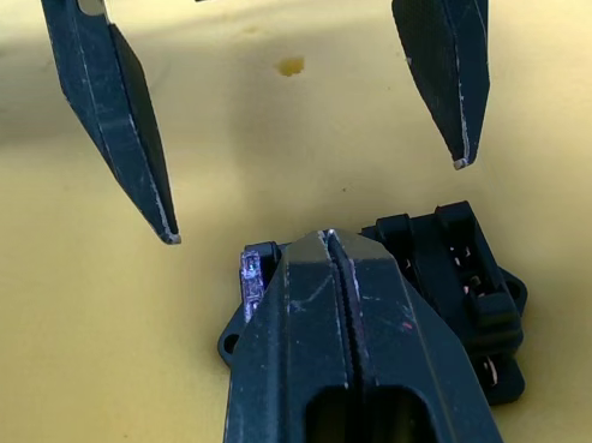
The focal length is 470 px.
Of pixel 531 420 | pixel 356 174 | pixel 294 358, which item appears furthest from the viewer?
pixel 356 174

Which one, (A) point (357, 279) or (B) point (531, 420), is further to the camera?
(B) point (531, 420)

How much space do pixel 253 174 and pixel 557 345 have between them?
0.322 ft

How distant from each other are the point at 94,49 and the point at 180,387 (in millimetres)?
83

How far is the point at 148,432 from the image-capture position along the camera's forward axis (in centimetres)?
11.4

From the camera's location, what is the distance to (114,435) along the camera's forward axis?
115 mm

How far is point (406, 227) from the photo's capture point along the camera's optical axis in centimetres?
12.0

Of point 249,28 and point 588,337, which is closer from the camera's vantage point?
point 588,337

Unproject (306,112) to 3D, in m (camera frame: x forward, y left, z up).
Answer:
(0.168, -0.004, 0.039)

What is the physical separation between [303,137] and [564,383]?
4.07 inches

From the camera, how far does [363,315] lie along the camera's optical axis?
0.067 meters

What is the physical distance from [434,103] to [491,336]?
0.188 feet

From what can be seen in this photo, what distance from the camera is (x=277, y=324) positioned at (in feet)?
0.219

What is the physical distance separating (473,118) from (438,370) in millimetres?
65

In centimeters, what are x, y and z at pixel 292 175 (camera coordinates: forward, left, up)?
(15.3, 0.1, 1.5)

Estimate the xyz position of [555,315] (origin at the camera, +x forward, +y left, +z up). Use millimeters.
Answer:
(116, -63, -23)

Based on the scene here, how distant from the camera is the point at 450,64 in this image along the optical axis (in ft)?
0.360

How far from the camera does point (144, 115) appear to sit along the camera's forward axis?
0.110m

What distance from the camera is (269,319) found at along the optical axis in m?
0.069

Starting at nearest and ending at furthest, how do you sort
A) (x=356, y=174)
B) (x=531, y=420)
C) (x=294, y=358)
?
(x=294, y=358)
(x=531, y=420)
(x=356, y=174)

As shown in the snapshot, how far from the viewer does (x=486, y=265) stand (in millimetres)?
112

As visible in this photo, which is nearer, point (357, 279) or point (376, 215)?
point (357, 279)

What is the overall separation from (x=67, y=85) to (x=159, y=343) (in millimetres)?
68
